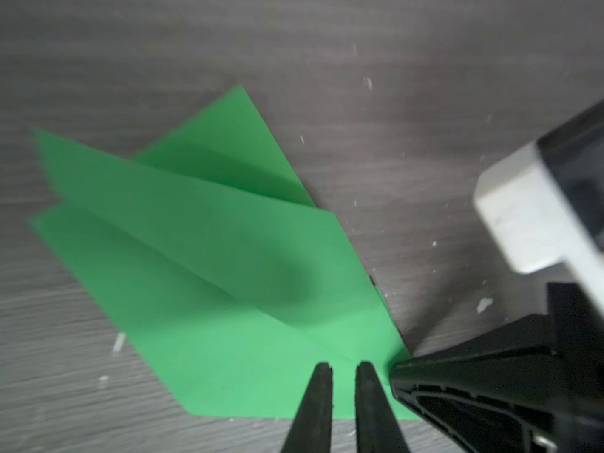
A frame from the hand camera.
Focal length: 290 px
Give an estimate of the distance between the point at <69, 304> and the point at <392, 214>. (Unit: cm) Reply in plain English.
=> A straight line from the point at <69, 304> to the point at <392, 214> would be 14.4 centimetres long.
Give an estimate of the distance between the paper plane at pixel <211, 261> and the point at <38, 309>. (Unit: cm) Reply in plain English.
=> A straight line from the paper plane at pixel <211, 261> to the point at <38, 309> would be 6.7 centimetres long.
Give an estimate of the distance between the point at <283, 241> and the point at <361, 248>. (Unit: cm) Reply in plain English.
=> A straight line from the point at <283, 241> to the point at <361, 248> would be 3.9 centimetres long.
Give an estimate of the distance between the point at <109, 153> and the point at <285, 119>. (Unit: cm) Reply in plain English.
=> A straight line from the point at <109, 153> to the point at <285, 119> would be 7.1 centimetres long.
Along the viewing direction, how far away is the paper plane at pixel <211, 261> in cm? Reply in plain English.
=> The estimated depth of the paper plane at pixel <211, 261> from the camera is 13.5 centimetres.
